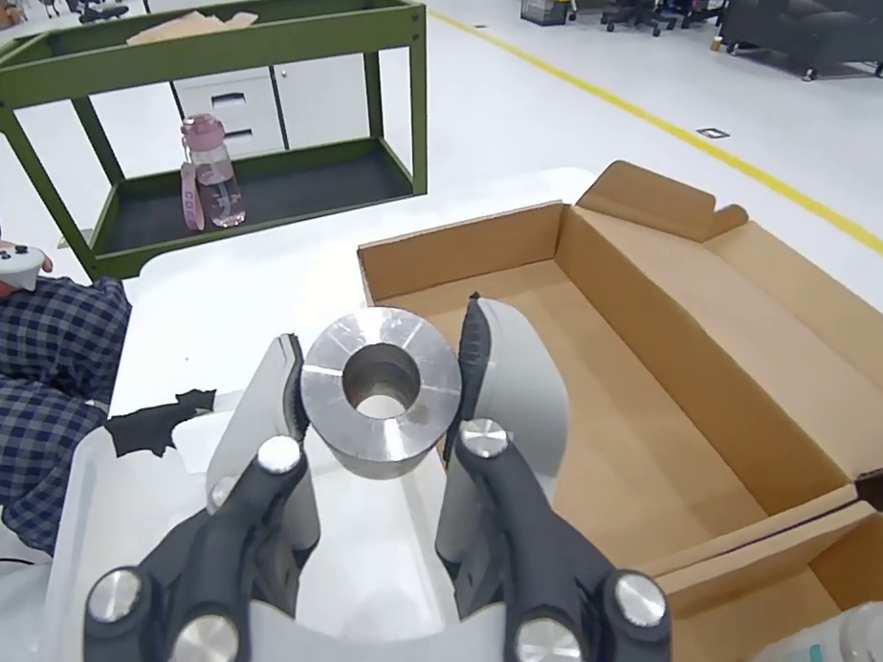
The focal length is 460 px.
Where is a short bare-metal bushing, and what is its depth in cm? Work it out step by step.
Location: (389, 350)
Edges: (323, 331), (435, 443)
Apparent size = √((435 - 323)² + (443 - 331)²) = 158 px
True size ≈ 3.9 cm
Distance from the camera = focal length × true size / apparent size = 460 × 3.9 / 158 = 11.4 cm
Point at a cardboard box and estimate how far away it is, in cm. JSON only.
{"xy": [734, 388], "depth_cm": 29.3}
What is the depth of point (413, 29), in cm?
68.0
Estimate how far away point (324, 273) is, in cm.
51.7
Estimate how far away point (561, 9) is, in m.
3.754
